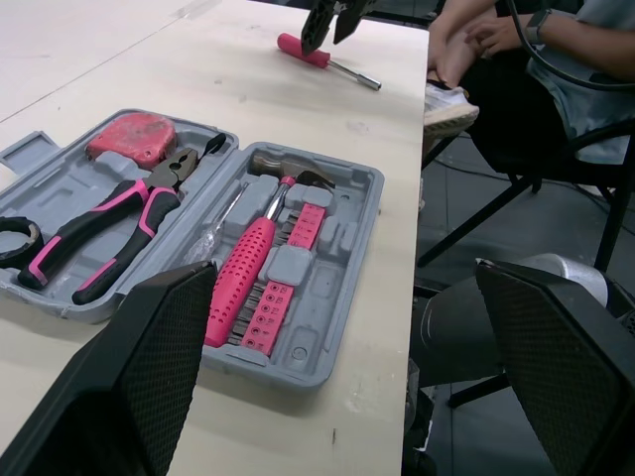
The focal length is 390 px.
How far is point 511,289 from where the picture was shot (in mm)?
85

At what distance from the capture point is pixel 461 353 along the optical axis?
397 millimetres

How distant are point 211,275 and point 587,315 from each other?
82 millimetres

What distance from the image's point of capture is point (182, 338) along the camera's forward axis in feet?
0.258

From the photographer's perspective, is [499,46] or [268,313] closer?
[268,313]

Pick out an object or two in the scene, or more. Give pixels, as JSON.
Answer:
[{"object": "seated person", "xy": [516, 50]}]

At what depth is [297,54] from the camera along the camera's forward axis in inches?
20.38

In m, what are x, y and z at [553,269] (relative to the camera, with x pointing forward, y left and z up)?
(0.334, -0.205, -0.028)

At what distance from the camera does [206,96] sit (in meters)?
0.425

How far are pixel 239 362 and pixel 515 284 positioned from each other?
0.141 m

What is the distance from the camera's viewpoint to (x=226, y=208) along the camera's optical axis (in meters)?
0.277

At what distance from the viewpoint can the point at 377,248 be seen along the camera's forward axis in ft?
0.913

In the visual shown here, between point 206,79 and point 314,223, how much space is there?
0.941ft

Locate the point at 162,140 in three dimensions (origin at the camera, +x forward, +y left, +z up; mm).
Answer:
(317, 127, 79)

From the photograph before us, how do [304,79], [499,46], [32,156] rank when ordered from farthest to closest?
[499,46] → [304,79] → [32,156]

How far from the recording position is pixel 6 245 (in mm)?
237

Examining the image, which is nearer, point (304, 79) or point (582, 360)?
point (582, 360)

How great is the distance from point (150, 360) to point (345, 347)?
0.168 m
